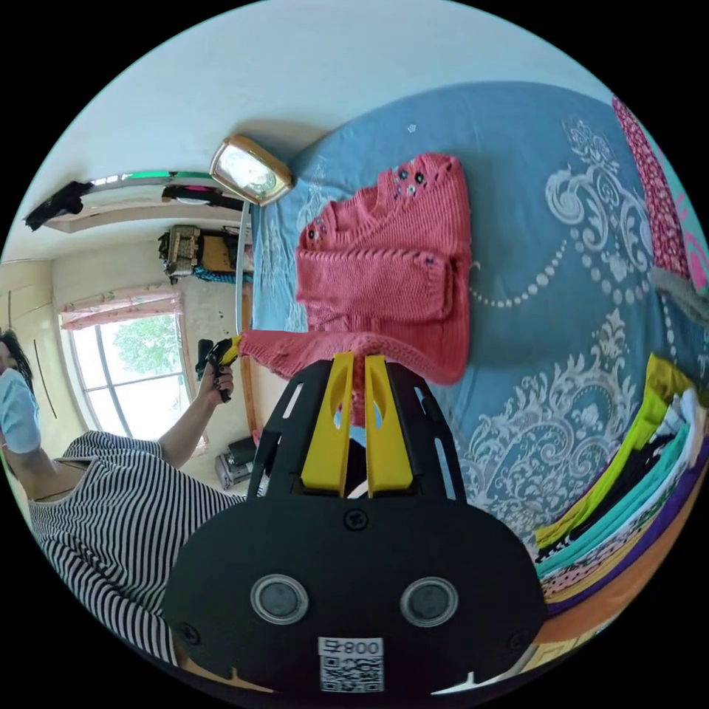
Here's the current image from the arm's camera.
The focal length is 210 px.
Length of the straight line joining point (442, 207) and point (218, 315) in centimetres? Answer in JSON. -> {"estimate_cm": 374.8}
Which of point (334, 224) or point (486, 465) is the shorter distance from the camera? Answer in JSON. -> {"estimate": "point (486, 465)"}
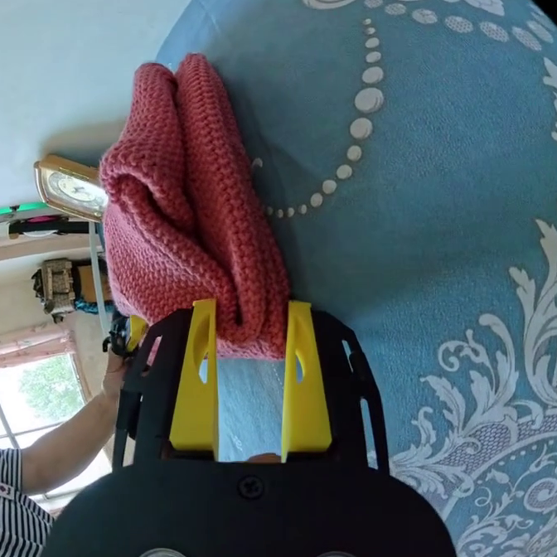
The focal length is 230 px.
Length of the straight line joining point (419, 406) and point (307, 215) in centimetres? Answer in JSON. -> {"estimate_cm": 17.2}
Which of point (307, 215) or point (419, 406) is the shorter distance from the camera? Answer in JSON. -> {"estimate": "point (419, 406)"}
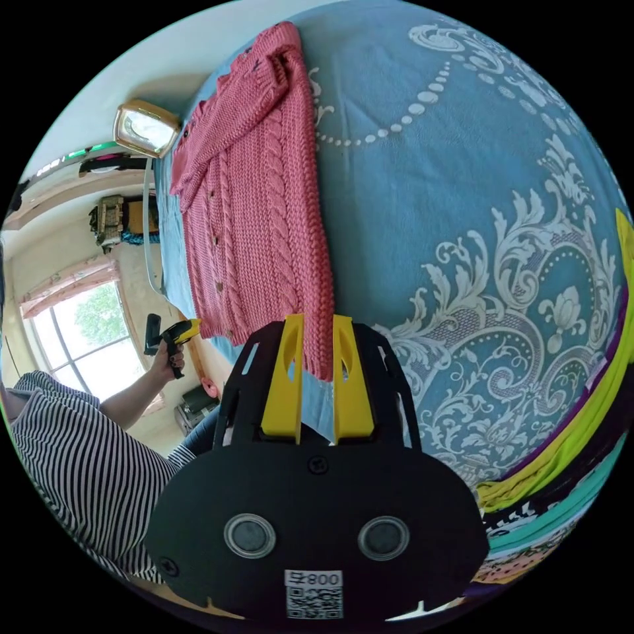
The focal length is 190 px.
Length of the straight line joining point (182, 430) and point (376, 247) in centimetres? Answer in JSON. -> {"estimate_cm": 547.5}
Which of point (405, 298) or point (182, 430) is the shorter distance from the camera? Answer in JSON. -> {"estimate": "point (405, 298)"}
